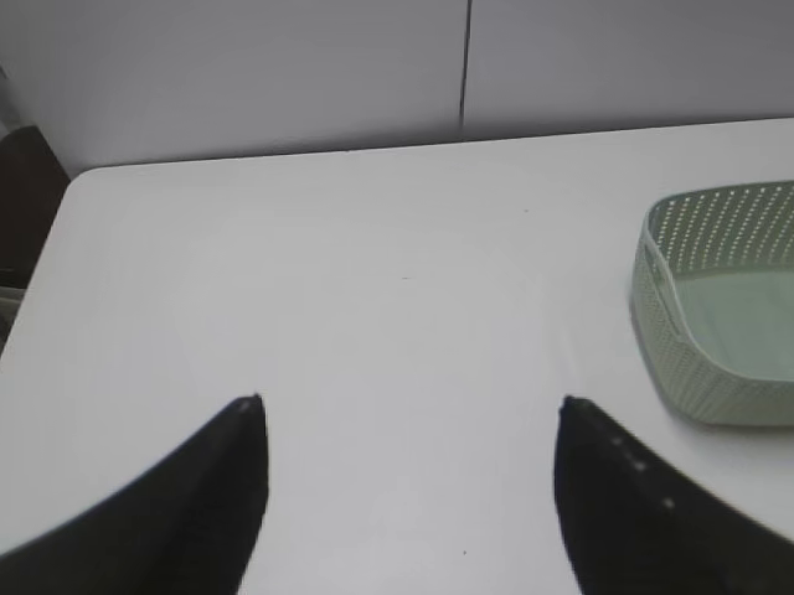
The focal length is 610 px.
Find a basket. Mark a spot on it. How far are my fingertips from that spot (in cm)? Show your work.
Where the fingertips would meet: at (411, 444), depth ≈ 12.0 cm
Basket: at (728, 236), depth ≈ 46.9 cm
Forward = object depth - fingertip depth = 46.9 - 12.0 = 34.9 cm
Right of the fingertips ≈ 24.8 cm
Down from the fingertips ≈ -6.6 cm
Total distance = √(forward² + right² + down²) = √(34.9² + 24.8² + (-6.6)²) = 43.3 cm
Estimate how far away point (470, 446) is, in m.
0.415
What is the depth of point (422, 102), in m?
0.582
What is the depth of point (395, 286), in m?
0.497
